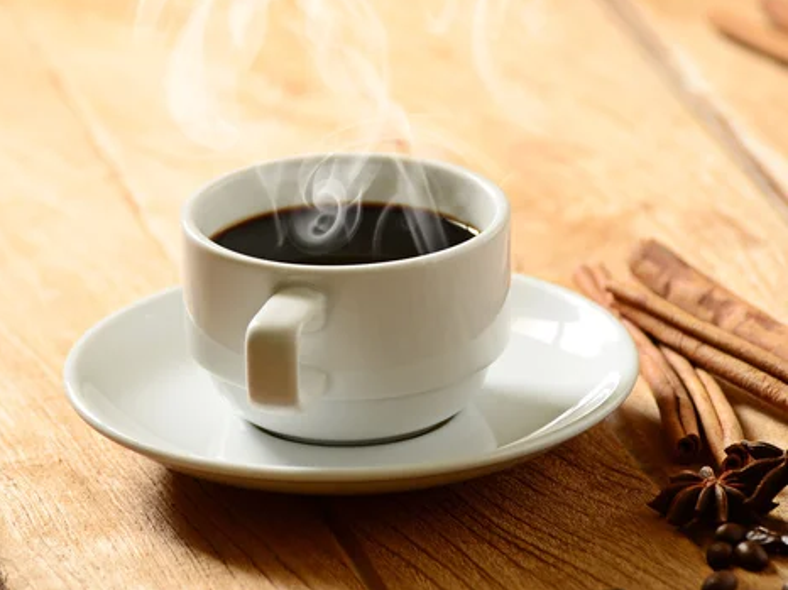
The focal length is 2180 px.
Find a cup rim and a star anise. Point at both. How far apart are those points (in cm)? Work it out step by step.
Cup rim: pixel (352, 267), depth: about 53.2 cm
Star anise: pixel (704, 497), depth: about 53.6 cm
Difference in the image plane: about 10.3 cm
Depth difference = 53.6 - 53.2 = 0.4 cm
Straight-line distance = sqrt(difference in the image plane^2 + depth difference^2) = sqrt(10.3^2 + 0.4^2) = 10.3 cm
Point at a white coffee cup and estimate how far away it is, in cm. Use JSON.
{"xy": [349, 310], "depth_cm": 53.5}
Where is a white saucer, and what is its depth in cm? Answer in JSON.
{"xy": [470, 443], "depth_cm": 55.9}
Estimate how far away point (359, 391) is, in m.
0.541
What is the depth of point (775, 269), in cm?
70.4
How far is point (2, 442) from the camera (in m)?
0.600
